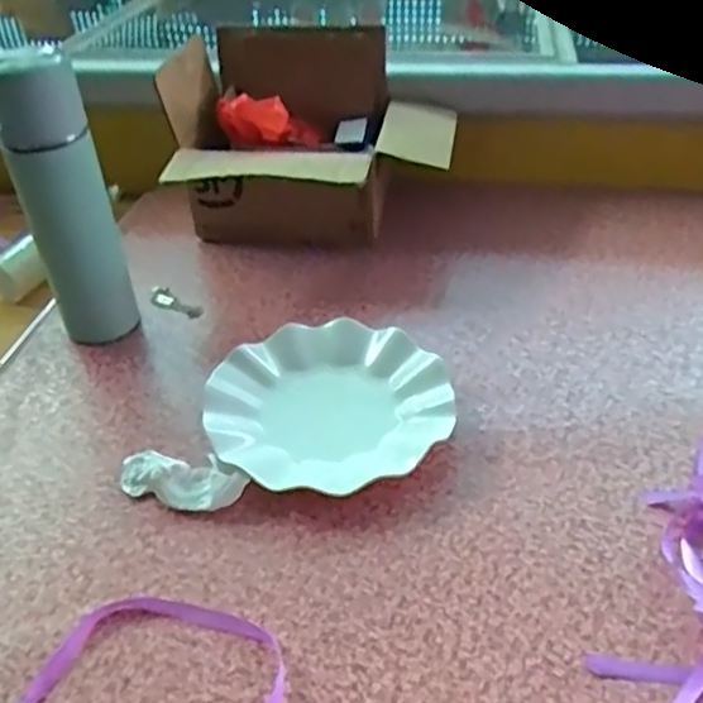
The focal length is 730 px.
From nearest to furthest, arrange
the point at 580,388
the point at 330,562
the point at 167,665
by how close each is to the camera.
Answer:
the point at 167,665
the point at 330,562
the point at 580,388

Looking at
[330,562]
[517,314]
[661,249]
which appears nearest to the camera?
[330,562]

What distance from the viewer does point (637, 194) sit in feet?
2.72

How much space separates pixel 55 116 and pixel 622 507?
48.2 centimetres

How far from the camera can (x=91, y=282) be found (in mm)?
606

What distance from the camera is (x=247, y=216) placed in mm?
761

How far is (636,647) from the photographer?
1.348 ft

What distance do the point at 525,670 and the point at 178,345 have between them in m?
0.39

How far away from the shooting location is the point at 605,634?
1.373ft

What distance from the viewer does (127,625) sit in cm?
43.6

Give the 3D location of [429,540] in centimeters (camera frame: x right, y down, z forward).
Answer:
(5.0, 12.2, 47.4)

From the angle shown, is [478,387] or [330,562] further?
[478,387]

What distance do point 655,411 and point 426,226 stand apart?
0.33 m

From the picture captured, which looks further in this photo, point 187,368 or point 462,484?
point 187,368

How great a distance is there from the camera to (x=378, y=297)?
2.273 feet

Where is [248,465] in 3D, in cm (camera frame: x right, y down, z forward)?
(-7.1, 7.9, 50.4)

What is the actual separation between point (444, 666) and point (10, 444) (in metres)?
0.36

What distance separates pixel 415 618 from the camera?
1.414 feet

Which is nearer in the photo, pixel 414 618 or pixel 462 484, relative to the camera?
pixel 414 618

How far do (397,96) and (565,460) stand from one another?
18.07 inches

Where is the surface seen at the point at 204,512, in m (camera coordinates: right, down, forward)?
(-0.099, 0.109, 0.494)

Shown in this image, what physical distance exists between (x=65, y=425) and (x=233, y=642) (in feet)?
0.81

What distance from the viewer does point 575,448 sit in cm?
52.9
